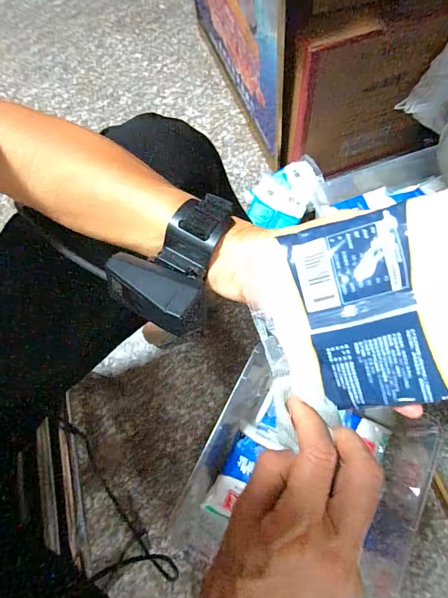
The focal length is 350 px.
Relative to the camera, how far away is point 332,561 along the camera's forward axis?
160 mm

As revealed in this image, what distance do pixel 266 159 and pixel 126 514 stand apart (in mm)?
764

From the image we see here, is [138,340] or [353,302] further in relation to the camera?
[138,340]

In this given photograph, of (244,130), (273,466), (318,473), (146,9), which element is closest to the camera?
(318,473)

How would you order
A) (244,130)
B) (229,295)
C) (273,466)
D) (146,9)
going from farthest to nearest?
(146,9), (244,130), (229,295), (273,466)

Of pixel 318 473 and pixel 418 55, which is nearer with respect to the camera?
pixel 318 473

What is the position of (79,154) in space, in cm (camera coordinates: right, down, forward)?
(-9.7, -9.7, 25.7)

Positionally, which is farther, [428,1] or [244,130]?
[244,130]

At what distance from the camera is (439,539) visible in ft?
1.733

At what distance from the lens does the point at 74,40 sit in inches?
39.15

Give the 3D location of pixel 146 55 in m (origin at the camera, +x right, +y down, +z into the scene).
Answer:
(-0.195, -0.632, 0.969)

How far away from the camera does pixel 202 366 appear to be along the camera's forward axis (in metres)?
0.679

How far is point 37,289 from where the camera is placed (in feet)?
1.280

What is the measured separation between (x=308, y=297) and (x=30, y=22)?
48.08 inches

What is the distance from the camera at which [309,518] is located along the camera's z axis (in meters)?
0.165

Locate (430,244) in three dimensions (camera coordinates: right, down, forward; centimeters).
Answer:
(11.1, -2.9, 18.0)

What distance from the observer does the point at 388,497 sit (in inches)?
22.09

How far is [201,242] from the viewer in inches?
9.26

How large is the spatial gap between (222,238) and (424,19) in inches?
22.98

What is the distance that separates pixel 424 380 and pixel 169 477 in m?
0.545

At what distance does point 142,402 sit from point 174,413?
0.208ft

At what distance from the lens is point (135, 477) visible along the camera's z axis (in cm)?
62.3

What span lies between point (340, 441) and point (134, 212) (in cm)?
19.6
